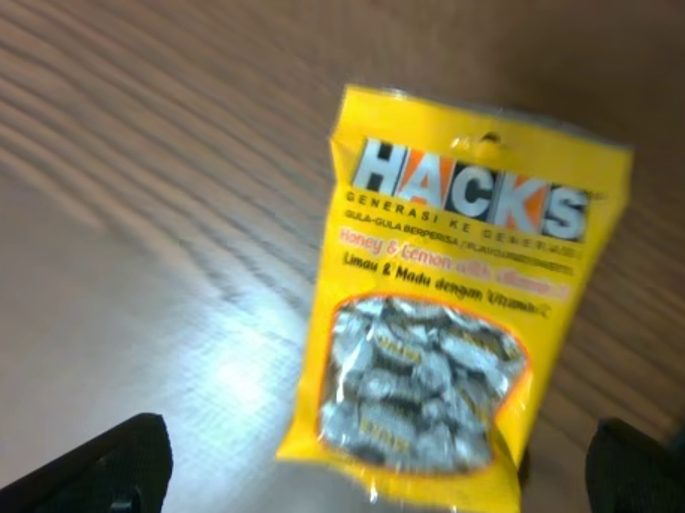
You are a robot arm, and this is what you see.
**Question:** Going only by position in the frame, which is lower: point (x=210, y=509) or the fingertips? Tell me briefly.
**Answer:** Point (x=210, y=509) is lower in the frame.

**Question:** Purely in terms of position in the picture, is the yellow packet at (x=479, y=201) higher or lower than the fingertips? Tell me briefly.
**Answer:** The yellow packet at (x=479, y=201) is higher in the picture.

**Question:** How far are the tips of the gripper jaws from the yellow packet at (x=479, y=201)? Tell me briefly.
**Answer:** roughly 10.3 centimetres

